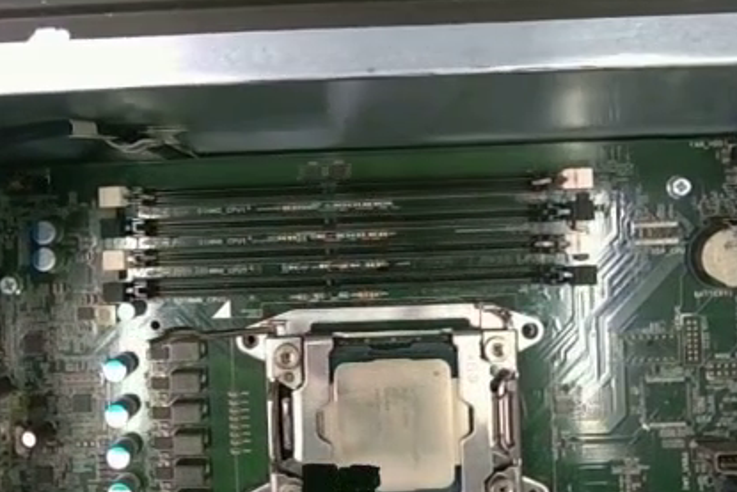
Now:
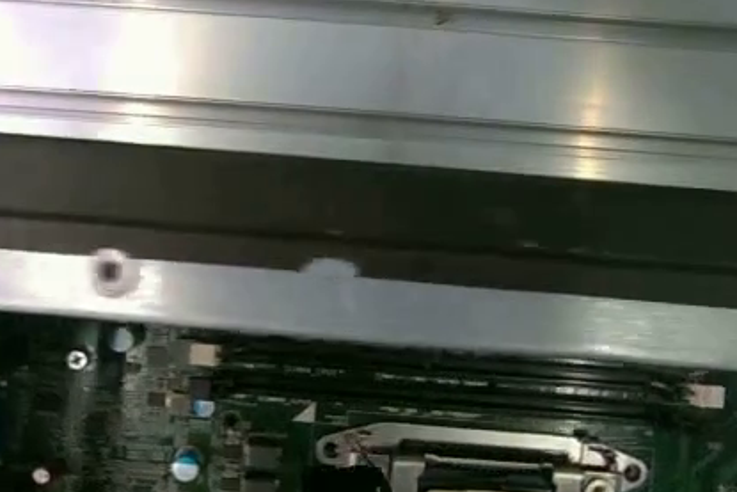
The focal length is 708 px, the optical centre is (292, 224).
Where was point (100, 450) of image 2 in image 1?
[40, 366]
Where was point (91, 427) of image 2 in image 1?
[29, 345]
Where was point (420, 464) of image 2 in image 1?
[329, 341]
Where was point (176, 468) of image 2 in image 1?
[107, 369]
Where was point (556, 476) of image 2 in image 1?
[456, 339]
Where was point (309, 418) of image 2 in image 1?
[226, 314]
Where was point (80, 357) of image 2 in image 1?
[12, 283]
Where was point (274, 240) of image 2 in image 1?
[3, 19]
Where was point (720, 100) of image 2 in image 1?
out of view
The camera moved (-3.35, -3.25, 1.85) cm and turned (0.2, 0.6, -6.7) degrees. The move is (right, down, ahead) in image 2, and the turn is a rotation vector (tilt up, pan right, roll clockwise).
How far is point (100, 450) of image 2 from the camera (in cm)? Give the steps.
Same point in image 1: (40, 366)
Lens distortion: small
With the camera's turn undone = (40, 366) rotated by (-0.2, -0.6, 6.7) degrees = (16, 338)
Parallax in y = 338 - 450 = -112 px
Pixels from centre = 338 - 224 = 114 px
Depth = (focal length * move down - pixels from centre * move ahead) / parallax = (708 * (-3.25) - 114 * 1.85) / (-112) = (-2301 - 210.9) / (-112) = -2511.9 / (-112) = 22.4 cm
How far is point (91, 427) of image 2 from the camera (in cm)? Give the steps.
Same point in image 1: (29, 345)
Lens distortion: small
With the camera's turn undone = (29, 345) rotated by (-0.2, -0.6, 6.7) degrees = (8, 316)
Parallax in y = 316 - 427 = -111 px
Pixels from centre = 316 - 224 = 92 px
Depth = (focal length * move down - pixels from centre * move ahead) / parallax = (708 * (-3.25) - 92 * 1.85) / (-111) = (-2301 - 170.2) / (-111) = -2471.2 / (-111) = 22.3 cm
